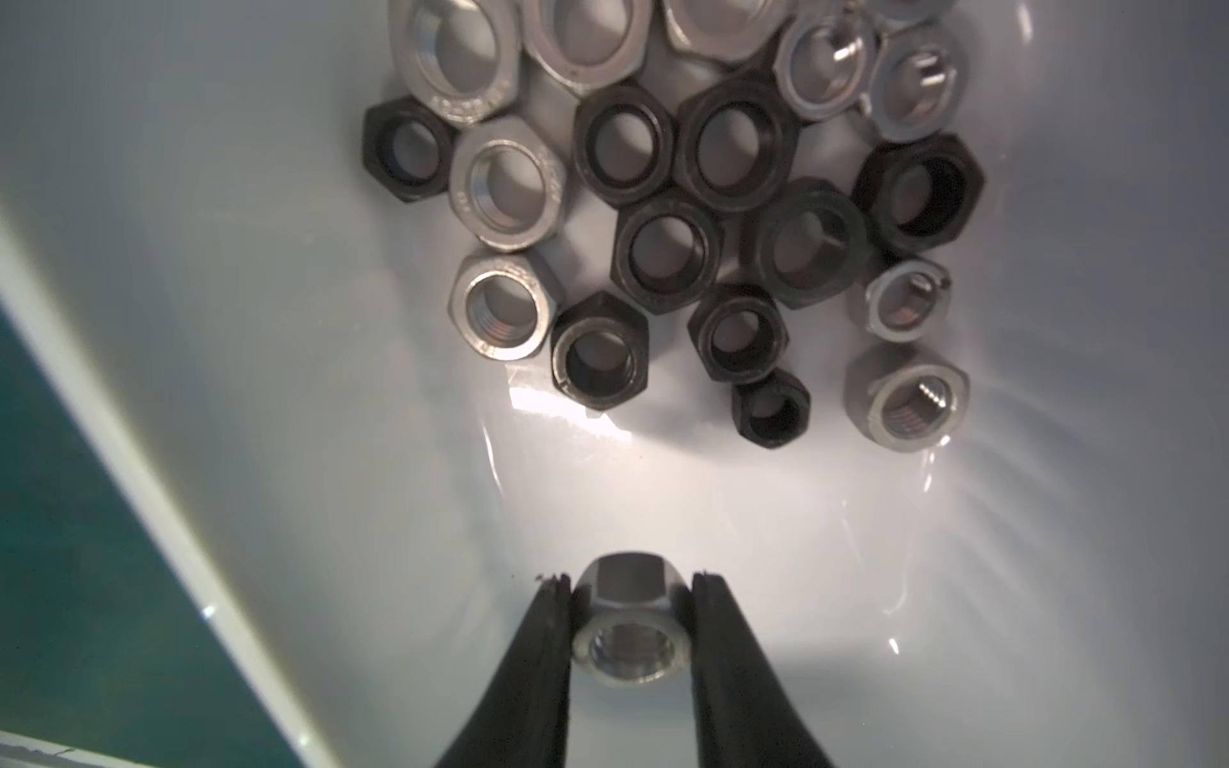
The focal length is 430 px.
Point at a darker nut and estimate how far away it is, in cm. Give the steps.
Position in the image: (599, 385)
Edges: (552, 350), (648, 350)
Apparent size = 648 - 552 = 96 px
Physical size ≈ 2.3 cm
Depth = focal length * physical size / apparent size = 430 * 2.3 / 96 = 10.3 cm
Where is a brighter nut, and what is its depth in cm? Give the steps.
Position in the image: (634, 596)
Edges: (575, 619), (690, 619)
Apparent size = 690 - 575 = 115 px
Physical size ≈ 2.2 cm
Depth = focal length * physical size / apparent size = 430 * 2.2 / 115 = 8.2 cm
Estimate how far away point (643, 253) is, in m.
0.10
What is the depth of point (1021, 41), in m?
0.09
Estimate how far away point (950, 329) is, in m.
0.11
